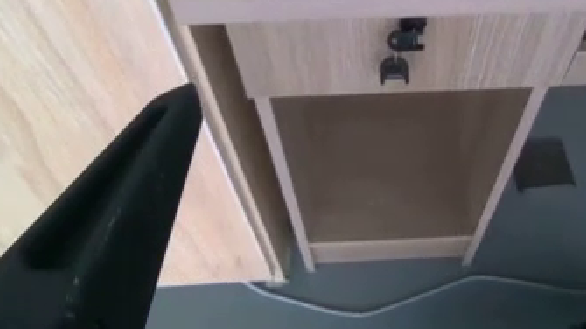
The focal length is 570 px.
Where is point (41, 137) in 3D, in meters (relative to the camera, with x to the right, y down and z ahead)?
(-0.228, -0.026, 0.564)

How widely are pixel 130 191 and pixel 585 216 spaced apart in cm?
107.3

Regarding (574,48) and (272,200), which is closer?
(574,48)

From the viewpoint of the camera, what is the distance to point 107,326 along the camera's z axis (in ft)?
0.298

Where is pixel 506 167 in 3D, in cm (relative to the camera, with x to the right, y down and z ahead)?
(26.2, 0.5, 67.3)

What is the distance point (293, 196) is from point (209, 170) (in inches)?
6.05

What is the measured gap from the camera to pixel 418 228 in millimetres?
912

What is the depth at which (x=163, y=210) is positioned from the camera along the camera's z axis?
0.370ft

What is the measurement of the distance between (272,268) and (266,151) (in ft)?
0.738

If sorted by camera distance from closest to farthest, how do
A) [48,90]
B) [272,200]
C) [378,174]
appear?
[48,90] < [272,200] < [378,174]

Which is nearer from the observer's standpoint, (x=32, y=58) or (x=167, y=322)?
(x=32, y=58)

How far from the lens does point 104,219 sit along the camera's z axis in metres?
0.094

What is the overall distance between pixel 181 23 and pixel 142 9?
0.090ft

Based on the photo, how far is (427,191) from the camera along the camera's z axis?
0.940m

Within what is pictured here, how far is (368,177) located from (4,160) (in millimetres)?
546

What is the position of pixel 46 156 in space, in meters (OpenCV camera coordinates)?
(-0.234, -0.008, 0.593)

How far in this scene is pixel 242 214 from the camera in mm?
724

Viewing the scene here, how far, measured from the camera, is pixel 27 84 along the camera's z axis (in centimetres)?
49.3

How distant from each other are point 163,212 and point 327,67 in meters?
0.381

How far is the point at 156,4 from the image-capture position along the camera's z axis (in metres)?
0.411

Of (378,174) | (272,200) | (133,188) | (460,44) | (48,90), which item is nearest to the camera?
(133,188)

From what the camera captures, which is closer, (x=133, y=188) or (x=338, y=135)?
(x=133, y=188)

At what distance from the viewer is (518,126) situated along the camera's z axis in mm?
597
